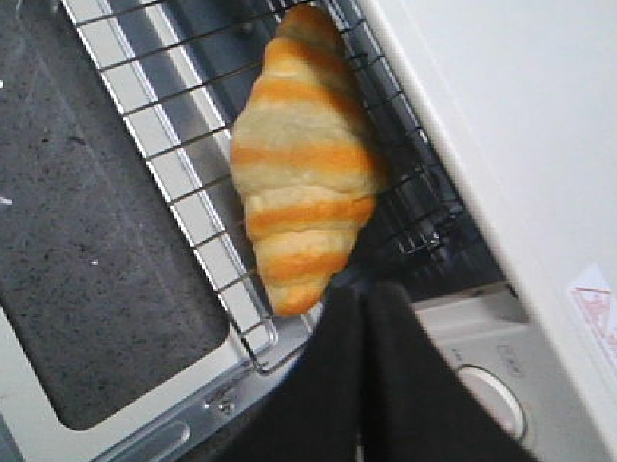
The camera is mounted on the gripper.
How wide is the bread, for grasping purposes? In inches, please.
2.7 inches
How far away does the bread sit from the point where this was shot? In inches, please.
13.3 inches
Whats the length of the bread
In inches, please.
4.9 inches
